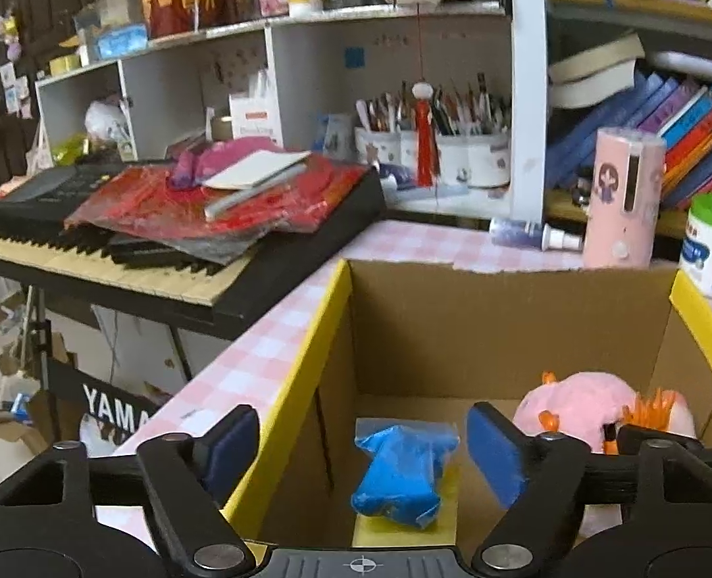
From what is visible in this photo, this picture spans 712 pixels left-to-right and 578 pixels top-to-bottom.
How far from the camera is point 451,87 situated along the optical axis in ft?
2.764

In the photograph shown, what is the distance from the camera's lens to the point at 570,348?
326 millimetres

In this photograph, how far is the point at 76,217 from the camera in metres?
0.728

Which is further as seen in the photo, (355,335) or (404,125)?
(404,125)

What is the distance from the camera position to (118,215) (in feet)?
2.119

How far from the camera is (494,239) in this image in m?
0.604

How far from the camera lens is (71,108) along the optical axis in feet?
3.630

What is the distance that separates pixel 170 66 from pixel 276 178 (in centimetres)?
56.5

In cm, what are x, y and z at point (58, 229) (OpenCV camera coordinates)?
(-52.7, -10.6, 75.5)

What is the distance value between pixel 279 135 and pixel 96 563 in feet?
2.658

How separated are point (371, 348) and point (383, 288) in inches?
1.98

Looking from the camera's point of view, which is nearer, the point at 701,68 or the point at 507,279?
the point at 507,279

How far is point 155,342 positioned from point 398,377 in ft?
3.305

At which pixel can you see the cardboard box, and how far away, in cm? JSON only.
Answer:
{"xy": [502, 315], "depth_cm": 32.4}

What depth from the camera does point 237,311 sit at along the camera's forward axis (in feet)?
1.631

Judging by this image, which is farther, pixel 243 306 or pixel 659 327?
pixel 243 306

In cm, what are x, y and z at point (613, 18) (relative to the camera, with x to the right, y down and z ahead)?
(35.6, -37.9, 54.0)

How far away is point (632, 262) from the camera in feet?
1.629
